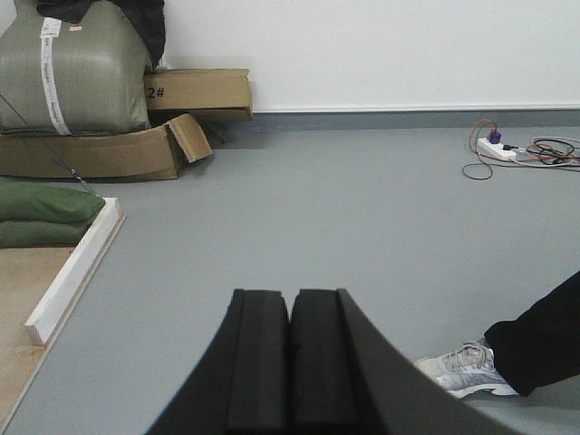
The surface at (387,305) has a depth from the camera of 137 cm.
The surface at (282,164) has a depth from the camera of 217 cm.
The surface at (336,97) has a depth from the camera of 242 cm.
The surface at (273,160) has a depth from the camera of 220 cm.
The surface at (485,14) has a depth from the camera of 217 cm.
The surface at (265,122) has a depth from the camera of 250 cm.
